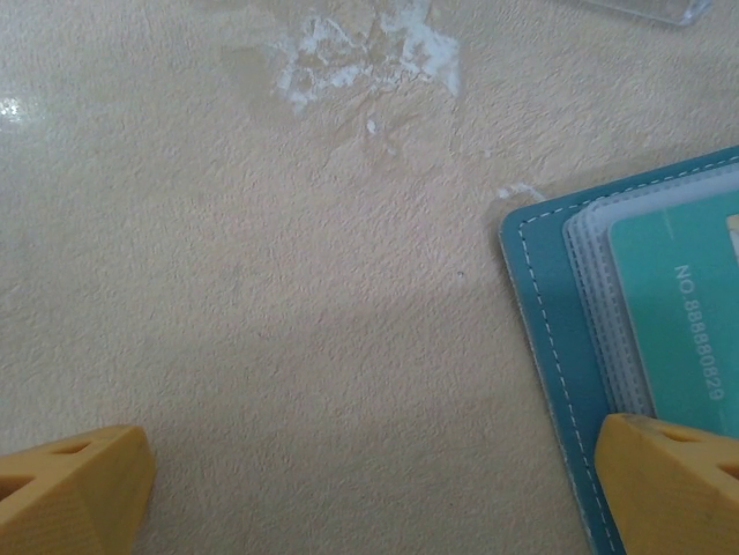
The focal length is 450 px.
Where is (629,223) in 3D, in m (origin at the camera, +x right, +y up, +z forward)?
(0.053, 0.010, 0.088)

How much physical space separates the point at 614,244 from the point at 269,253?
0.072 meters

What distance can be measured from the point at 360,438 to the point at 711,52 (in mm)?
120

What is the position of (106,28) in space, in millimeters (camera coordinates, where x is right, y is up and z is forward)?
(-60, 57, 104)

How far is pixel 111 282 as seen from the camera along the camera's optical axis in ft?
0.326

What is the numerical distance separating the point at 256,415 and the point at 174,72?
3.15 inches

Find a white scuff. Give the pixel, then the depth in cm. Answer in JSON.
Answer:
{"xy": [358, 52], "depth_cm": 10.4}

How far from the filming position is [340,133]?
10.2cm

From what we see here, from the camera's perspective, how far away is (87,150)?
10.2 cm

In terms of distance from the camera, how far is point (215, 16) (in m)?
0.104

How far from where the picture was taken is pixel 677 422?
8.7 centimetres

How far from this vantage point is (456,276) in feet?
0.327

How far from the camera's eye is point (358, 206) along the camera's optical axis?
0.331ft

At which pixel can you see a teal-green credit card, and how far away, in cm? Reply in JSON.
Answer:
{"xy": [681, 312], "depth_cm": 8.7}

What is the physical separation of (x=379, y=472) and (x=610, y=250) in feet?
0.218

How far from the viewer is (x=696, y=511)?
0.213 ft
